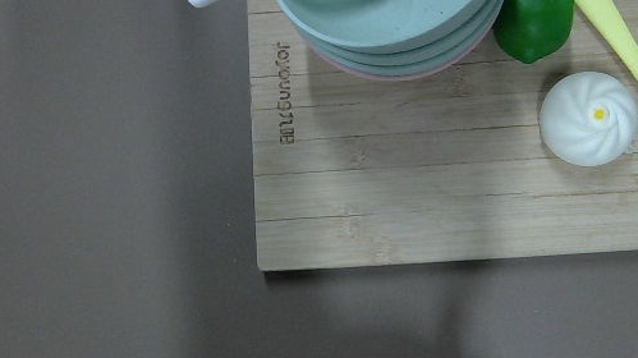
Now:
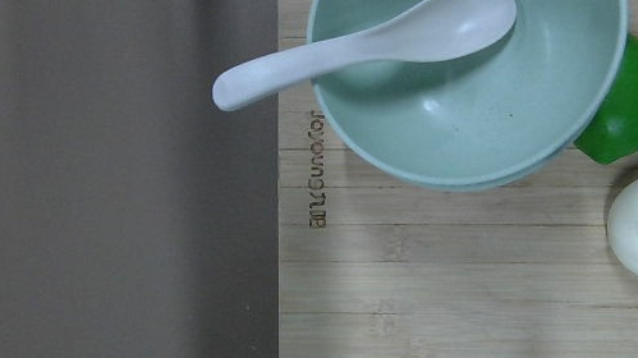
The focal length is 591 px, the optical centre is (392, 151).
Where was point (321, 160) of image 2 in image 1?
[288, 84]
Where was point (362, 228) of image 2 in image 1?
[327, 141]
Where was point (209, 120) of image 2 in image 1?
[187, 59]
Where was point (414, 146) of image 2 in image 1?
[361, 40]
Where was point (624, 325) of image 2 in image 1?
[563, 211]
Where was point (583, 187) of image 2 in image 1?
[517, 93]
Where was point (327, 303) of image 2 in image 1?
[299, 210]
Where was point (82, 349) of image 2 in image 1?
[78, 272]
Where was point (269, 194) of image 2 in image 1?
[244, 121]
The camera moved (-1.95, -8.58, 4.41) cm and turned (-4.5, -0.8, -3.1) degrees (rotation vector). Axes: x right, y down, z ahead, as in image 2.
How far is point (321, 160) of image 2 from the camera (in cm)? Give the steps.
Same point in image 1: (288, 84)
Lens distortion: small
With the camera's turn undone = (288, 84) rotated by (4.5, 0.8, 3.1) degrees = (300, 31)
Parallax in y = 31 - 160 = -129 px
Pixels from centre = 31 - 151 = -120 px
Depth = (focal length · move down - pixels from centre · move ahead) / parallax = (591 · (-8.58) - (-120) · 4.41) / (-129) = (-5070.78 - (-529.2)) / (-129) = -4541.58 / (-129) = 35.2 cm
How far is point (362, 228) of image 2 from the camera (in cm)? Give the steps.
Same point in image 1: (327, 141)
Lens distortion: small
With the camera's turn undone = (327, 141) rotated by (4.5, 0.8, 3.1) degrees = (337, 91)
Parallax in y = 91 - 228 = -137 px
Pixels from centre = 91 - 151 = -60 px
Depth = (focal length · move down - pixels from centre · move ahead) / parallax = (591 · (-8.58) - (-60) · 4.41) / (-137) = (-5070.78 - (-264.6)) / (-137) = -4806.18 / (-137) = 35.1 cm
